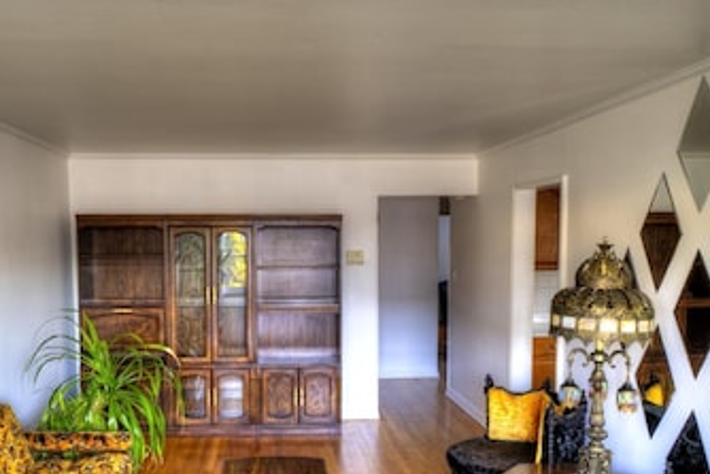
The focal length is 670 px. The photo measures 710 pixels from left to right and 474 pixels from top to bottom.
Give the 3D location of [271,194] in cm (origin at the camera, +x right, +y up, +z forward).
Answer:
(-77, 37, 603)

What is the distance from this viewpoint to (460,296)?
269 inches

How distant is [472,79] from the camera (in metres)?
3.36

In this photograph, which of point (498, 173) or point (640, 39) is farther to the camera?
point (498, 173)

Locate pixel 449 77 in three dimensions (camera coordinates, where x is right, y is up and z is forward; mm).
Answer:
(437, 747, 3304)

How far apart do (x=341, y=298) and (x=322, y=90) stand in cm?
284

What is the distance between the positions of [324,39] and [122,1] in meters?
0.77

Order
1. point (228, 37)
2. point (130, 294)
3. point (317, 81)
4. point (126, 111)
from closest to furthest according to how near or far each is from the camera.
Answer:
point (228, 37)
point (317, 81)
point (126, 111)
point (130, 294)

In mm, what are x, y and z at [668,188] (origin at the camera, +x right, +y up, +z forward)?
(1509, 223, 3408)

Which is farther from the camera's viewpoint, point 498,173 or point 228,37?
point 498,173

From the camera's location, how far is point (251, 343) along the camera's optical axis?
569 cm

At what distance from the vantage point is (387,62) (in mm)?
2985

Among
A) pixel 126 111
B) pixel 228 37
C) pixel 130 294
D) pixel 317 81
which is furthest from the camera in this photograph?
pixel 130 294

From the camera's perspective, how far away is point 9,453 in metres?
3.31

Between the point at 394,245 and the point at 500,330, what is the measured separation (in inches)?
109

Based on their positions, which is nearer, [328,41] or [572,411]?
[328,41]

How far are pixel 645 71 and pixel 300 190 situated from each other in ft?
11.0

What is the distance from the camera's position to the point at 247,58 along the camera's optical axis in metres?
2.86

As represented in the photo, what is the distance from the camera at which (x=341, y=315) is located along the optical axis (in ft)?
19.8

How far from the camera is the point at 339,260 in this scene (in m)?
5.97

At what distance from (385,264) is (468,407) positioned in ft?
7.46

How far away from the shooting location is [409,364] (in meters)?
8.17

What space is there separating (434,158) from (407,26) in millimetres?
3835
